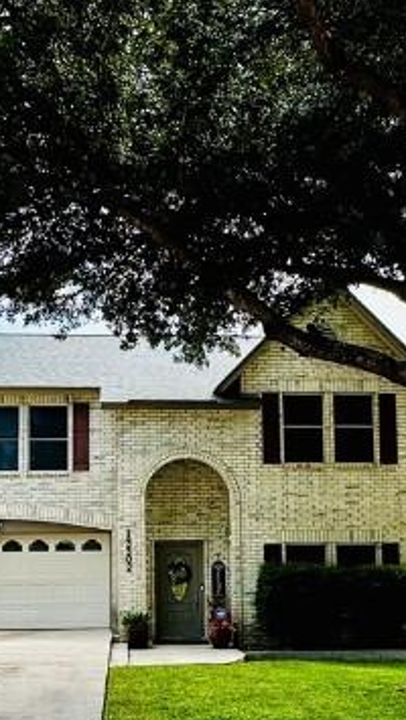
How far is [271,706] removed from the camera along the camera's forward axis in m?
9.74

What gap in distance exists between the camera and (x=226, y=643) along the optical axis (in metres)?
18.0

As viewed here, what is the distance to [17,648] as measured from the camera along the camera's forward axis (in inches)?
623

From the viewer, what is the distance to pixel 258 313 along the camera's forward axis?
11282mm

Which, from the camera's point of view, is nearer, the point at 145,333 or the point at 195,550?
the point at 145,333

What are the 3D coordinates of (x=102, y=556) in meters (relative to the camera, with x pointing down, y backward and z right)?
(4.47, -20.17, -2.29)

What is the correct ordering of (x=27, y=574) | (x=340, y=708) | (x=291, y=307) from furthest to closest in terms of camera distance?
(x=27, y=574) → (x=291, y=307) → (x=340, y=708)

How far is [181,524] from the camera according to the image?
20.5 meters

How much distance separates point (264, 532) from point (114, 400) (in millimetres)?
4413

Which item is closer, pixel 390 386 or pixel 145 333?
pixel 145 333

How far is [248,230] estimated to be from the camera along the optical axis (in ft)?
40.0

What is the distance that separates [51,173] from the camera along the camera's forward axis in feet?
35.5

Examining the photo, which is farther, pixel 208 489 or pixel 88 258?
pixel 208 489

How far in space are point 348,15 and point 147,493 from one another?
42.7 ft

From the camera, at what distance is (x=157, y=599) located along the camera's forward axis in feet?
66.0

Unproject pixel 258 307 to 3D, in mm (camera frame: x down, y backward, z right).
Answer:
(-596, -11263, 666)

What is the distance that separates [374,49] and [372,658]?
11.2 m

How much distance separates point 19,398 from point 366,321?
8.09 meters

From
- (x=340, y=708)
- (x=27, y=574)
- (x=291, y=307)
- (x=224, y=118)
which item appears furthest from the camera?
(x=27, y=574)

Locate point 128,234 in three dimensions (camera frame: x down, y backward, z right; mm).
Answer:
(-1591, -12309, -978)

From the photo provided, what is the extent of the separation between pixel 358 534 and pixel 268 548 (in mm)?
2019

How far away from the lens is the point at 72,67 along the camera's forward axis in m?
10.5

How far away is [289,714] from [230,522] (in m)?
10.9
